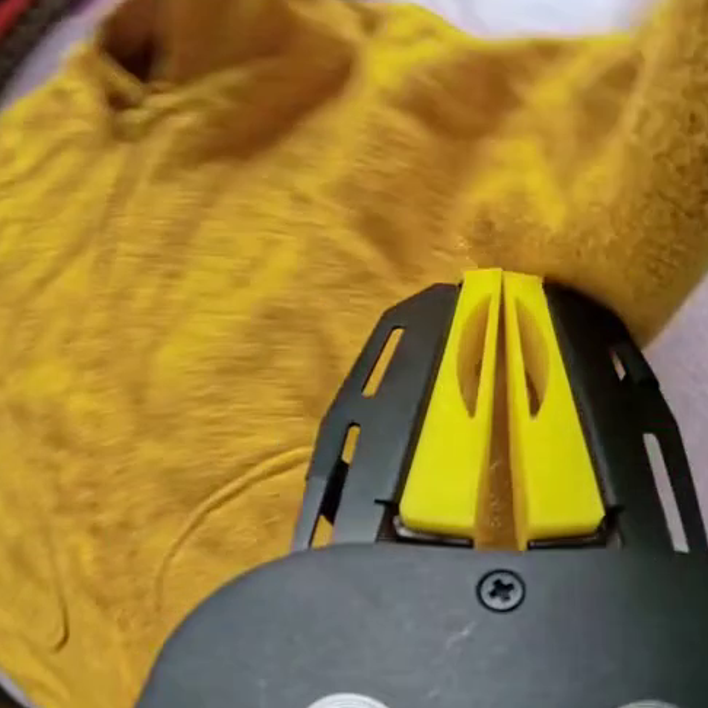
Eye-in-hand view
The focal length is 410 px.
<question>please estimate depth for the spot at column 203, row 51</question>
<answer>30.6 cm</answer>
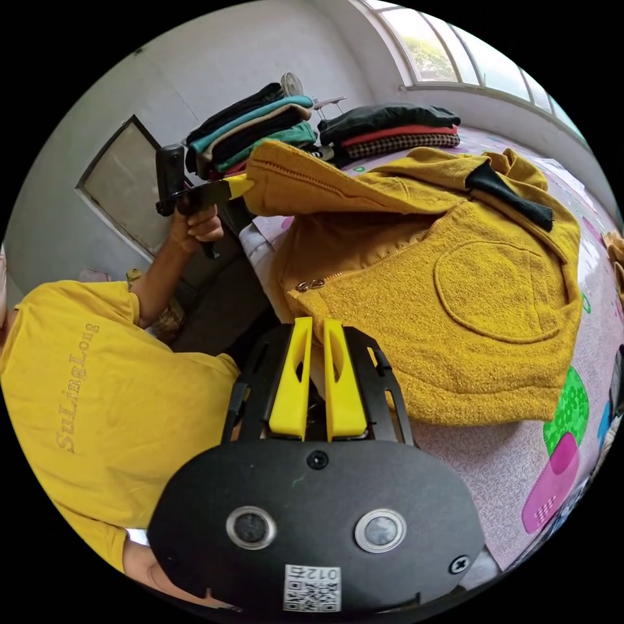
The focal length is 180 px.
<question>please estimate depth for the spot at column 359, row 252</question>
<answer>24.8 cm</answer>
